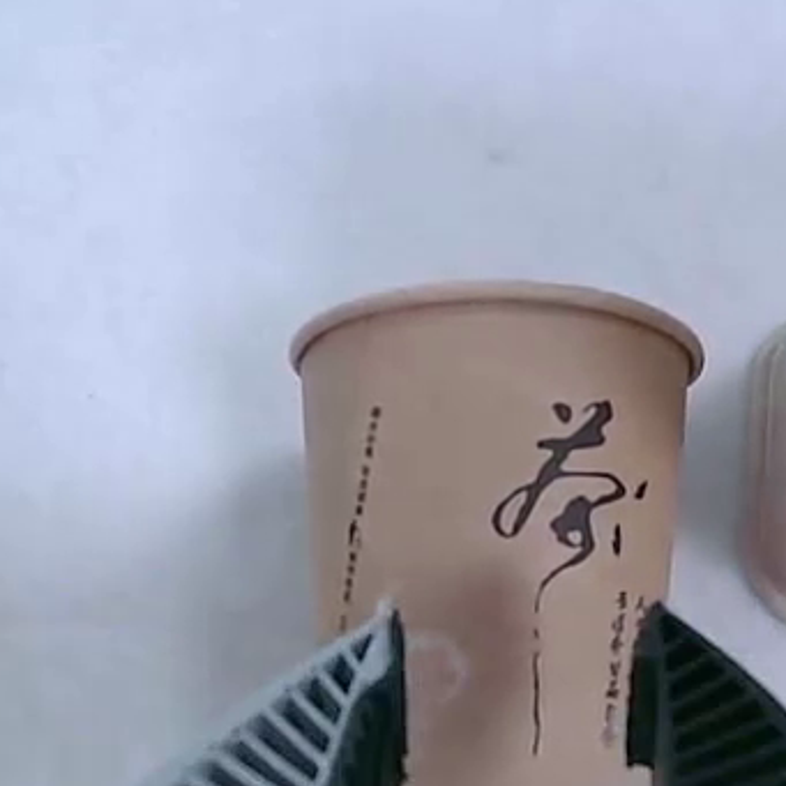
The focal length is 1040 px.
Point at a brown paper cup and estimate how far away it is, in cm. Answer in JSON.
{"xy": [494, 425], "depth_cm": 14.4}
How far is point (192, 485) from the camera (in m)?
0.23
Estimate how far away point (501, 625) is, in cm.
14.1
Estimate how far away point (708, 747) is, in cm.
9.8
